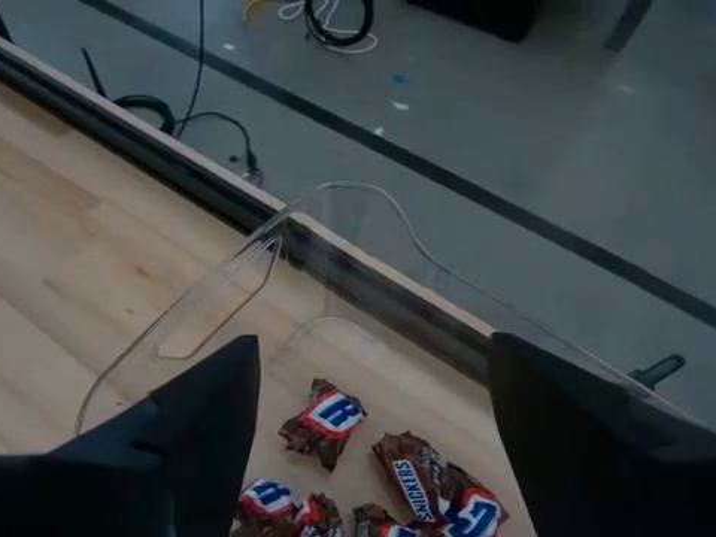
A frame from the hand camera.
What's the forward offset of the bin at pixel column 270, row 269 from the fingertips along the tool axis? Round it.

21 cm.

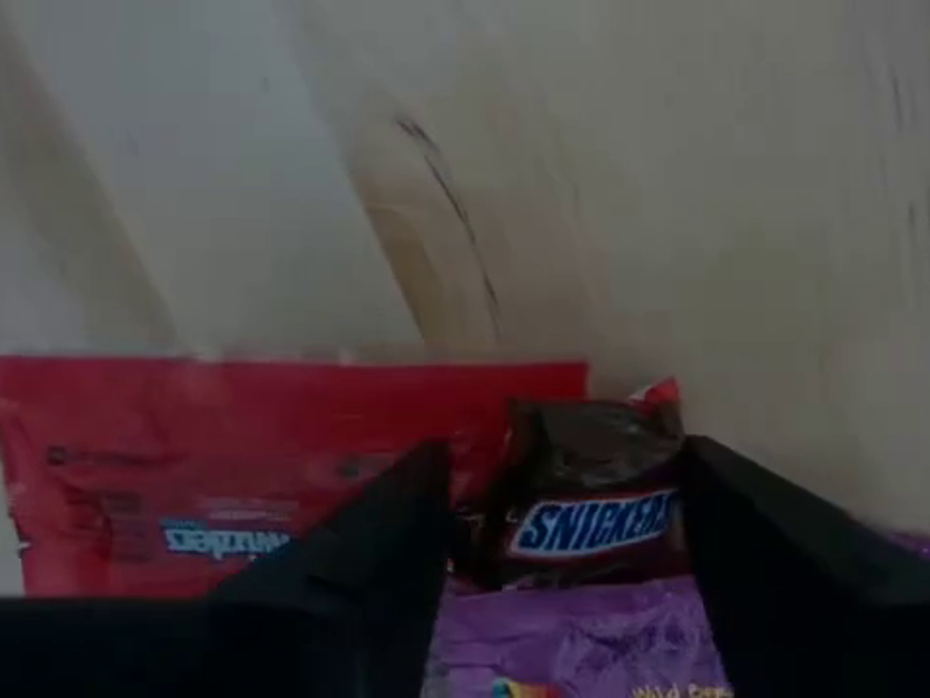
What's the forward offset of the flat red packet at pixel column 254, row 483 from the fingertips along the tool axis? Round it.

1 cm.

